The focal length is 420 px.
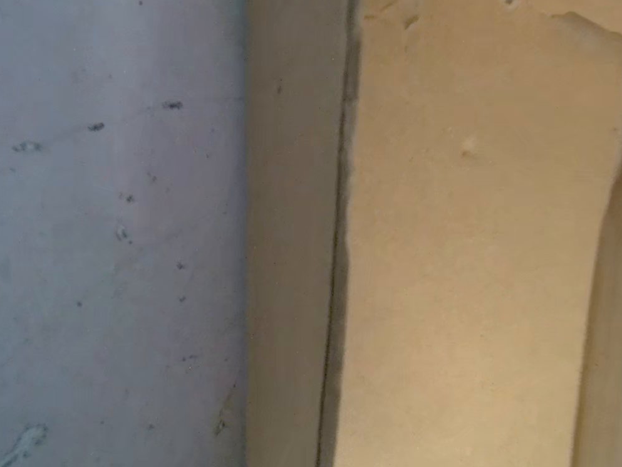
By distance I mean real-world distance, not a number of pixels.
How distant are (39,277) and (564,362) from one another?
0.18 m

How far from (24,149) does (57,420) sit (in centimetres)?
5.4

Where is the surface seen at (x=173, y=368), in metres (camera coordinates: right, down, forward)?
(-0.035, 0.032, 0.099)

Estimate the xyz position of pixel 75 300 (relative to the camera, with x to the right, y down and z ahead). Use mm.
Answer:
(-52, 14, 88)

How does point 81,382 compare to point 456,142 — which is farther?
point 456,142

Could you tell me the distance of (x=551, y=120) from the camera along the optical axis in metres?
0.16

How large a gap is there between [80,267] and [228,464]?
6.2 cm

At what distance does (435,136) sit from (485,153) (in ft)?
0.07

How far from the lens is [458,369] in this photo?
0.14 metres

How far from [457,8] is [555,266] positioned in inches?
3.48

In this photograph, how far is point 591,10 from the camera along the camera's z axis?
0.16m

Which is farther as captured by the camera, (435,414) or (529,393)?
(529,393)

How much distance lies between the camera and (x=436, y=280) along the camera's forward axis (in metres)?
0.14

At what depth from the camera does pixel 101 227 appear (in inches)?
3.58

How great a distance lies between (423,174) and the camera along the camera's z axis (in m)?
0.13

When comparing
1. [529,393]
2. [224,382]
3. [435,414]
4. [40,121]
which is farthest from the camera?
[529,393]

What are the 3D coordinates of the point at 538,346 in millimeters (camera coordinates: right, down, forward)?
(84, 40, 158)

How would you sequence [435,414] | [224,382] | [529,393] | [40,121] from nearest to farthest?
[40,121] < [224,382] < [435,414] < [529,393]

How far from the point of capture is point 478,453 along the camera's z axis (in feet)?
0.48

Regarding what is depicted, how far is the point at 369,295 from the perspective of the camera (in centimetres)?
12.4

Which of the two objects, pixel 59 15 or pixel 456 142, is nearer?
pixel 59 15

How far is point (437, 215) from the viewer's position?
135mm
